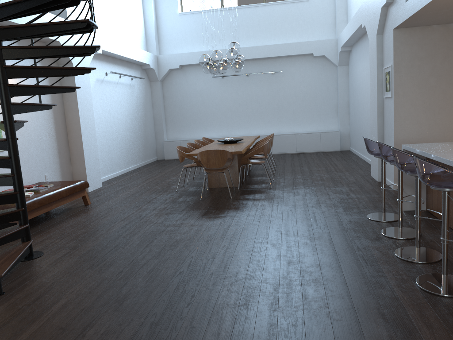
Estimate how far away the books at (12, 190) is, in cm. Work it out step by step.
Endpoints: (3, 190), (25, 189)
Actual size ≈ 33.6 cm
Size in the image = sqrt((25 - 3)^2 + (190 - 189)^2) = 22 px
Focal length ≈ 390 px
Distance from the camera = focal length * actual size / size in the image = 390 * 33.6 / 22 = 595.6 cm
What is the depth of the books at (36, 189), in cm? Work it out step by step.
Endpoints: (25, 189), (47, 189)
Actual size ≈ 32.2 cm
Size in the image = 47 - 25 = 22 px
Distance from the camera = focal length * actual size / size in the image = 390 * 32.2 / 22 = 570.8 cm
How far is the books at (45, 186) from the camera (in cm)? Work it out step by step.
Endpoints: (34, 186), (53, 185)
Actual size ≈ 30.6 cm
Size in the image = sqrt((53 - 34)^2 + (186 - 185)^2) = 19 px
Distance from the camera = focal length * actual size / size in the image = 390 * 30.6 / 19 = 628.1 cm
